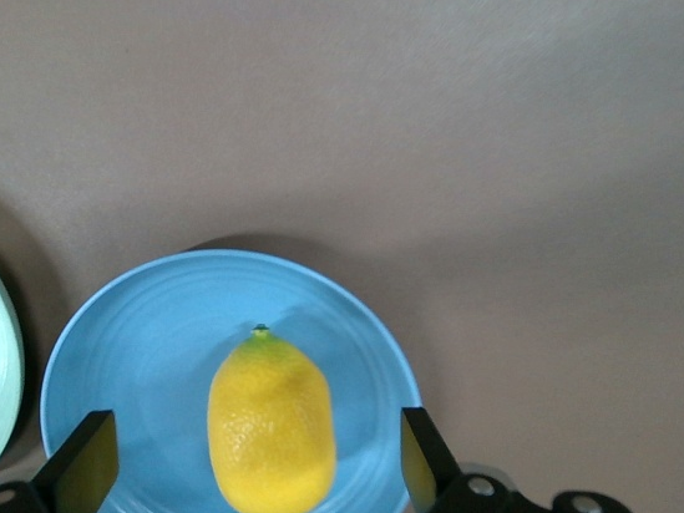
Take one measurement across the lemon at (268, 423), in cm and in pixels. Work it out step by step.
Physical size ≈ 5.5 cm
Endpoints: (208, 430), (332, 417)
Apparent size = √((332 − 208)² + (430 − 417)²) = 125 px
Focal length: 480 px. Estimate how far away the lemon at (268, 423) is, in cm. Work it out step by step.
Distance from the camera = focal length × physical size / apparent size = 480 × 5.5 / 125 = 21.1 cm
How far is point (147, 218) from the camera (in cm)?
24.8
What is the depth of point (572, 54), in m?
0.222
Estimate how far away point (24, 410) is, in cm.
26.7
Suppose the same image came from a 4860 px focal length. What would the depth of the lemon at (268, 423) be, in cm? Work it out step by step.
Distance from the camera = focal length × physical size / apparent size = 4860 × 5.5 / 125 = 213.8 cm
